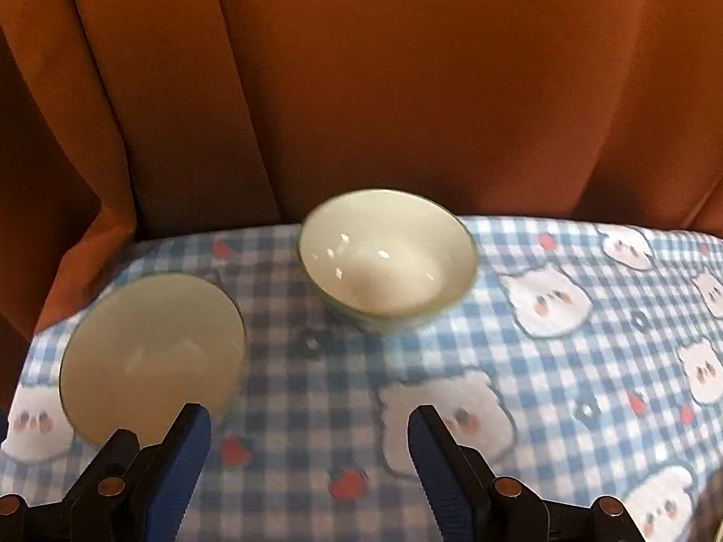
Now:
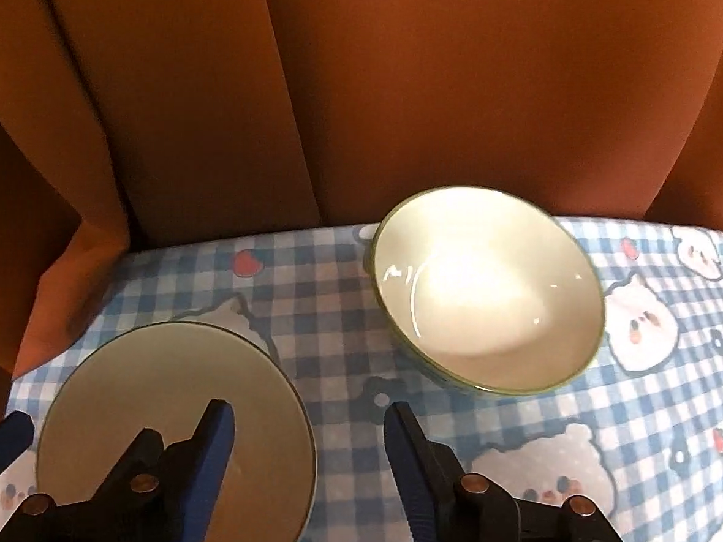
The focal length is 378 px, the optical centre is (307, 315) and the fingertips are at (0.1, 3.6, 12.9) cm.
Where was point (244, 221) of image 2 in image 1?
[222, 217]
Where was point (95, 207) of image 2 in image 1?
[112, 198]
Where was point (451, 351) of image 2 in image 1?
[365, 308]
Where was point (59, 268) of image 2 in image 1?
[79, 247]
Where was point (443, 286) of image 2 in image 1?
[361, 263]
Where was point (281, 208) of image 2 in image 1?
[250, 209]
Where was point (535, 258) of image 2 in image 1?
[431, 243]
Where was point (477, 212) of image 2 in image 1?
[385, 210]
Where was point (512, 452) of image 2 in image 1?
[415, 386]
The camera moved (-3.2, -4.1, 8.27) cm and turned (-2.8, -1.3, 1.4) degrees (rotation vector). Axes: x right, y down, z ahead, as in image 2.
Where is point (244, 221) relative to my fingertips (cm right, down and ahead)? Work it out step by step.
Match in image 1: (222, 217)
Lens distortion: too large to triangulate
Depth ≈ 26.9 cm
Right of the camera ≈ -4.6 cm
Down from the camera ≈ -6.9 cm
Offset = (right, down, depth) − fingertips = (-4.6, -6.9, 26.9) − (0.1, 3.6, 12.9) = (-4.7, -10.5, 14.0) cm
If I closed now, would that point be between the fingertips? no
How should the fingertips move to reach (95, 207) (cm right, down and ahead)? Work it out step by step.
Match in image 1: (112, 198)
Lens distortion: too large to triangulate
Depth ≈ 18.8 cm
Right of the camera ≈ -12.4 cm
Down from the camera ≈ -6.3 cm
Offset = (right, down, depth) − fingertips = (-12.4, -6.3, 18.8) − (0.1, 3.6, 12.9) = (-12.5, -9.9, 5.9) cm
If I closed now, would that point be between the fingertips? no
